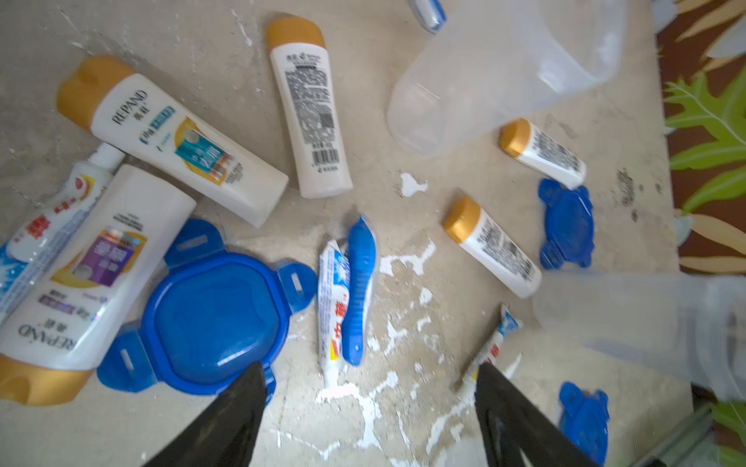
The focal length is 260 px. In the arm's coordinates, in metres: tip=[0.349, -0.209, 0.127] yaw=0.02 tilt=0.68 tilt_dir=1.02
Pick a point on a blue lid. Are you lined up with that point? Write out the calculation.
Blue lid: at (213, 319)
Where the gripper would land if lowered vertically: (310, 314)
Offset right in the image ≈ -0.065 m
Offset up in the image ≈ 0.003 m
Image right, in the arm's axes = (cos(yaw), sin(yaw)) = (cos(0.02), sin(0.02)) = (1.000, 0.020)
Image up, in the arm's axes = (-sin(yaw), cos(yaw)) = (-0.020, 1.000)
Move = offset right × image right + offset up × image up = -0.065 × (1.000, 0.020) + 0.003 × (-0.020, 1.000) = (-0.065, 0.002) m
New position = tip + move = (0.349, -0.209) + (-0.065, 0.002) = (0.284, -0.207) m
Length of the move = √((-0.065)² + 0.002²) = 0.065 m
Lined up (within 0.02 m)? 0.065 ≥ 0.02, so no
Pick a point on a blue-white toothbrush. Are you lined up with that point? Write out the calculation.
Blue-white toothbrush: at (359, 290)
Where the gripper would land if lowered vertically: (310, 314)
Offset right in the image ≈ 0.034 m
Offset up in the image ≈ 0.016 m
Image right, in the arm's axes = (cos(yaw), sin(yaw)) = (cos(0.02), sin(0.02)) = (1.000, 0.020)
Image up, in the arm's axes = (-sin(yaw), cos(yaw)) = (-0.020, 1.000)
Move = offset right × image right + offset up × image up = 0.034 × (1.000, 0.020) + 0.016 × (-0.020, 1.000) = (0.034, 0.017) m
New position = tip + move = (0.349, -0.209) + (0.034, 0.017) = (0.383, -0.192) m
Length of the move = √(0.034² + 0.017²) = 0.038 m
Lined up (within 0.02 m)? 0.038 ≥ 0.02, so no
